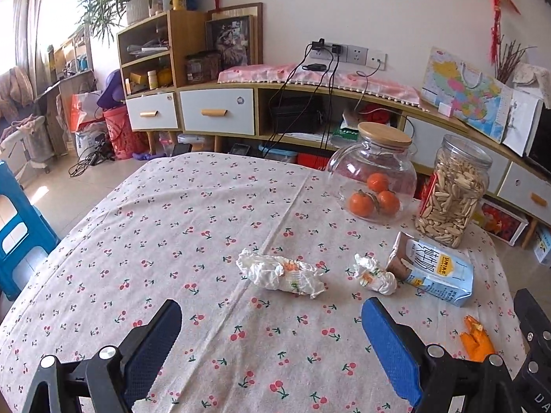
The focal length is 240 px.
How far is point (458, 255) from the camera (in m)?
0.283
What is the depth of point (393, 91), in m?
0.644
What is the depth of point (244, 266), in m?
0.249
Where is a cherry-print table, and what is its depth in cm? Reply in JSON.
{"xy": [198, 213], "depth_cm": 34.8}
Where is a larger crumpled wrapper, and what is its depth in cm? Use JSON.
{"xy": [281, 274], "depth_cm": 23.9}
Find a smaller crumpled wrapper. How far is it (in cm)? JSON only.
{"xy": [374, 274], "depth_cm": 24.1}
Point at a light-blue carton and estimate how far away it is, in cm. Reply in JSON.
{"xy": [433, 271], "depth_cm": 24.1}
